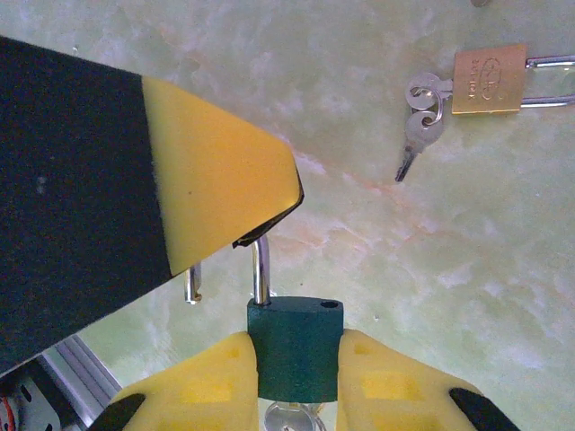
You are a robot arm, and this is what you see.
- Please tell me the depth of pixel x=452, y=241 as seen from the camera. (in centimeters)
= 14.8
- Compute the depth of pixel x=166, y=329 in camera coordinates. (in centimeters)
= 21.6
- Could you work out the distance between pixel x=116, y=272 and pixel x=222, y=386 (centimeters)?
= 3.1
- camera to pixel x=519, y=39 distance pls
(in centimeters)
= 13.8
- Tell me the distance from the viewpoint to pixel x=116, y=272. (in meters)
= 0.059
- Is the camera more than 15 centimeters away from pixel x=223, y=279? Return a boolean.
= true
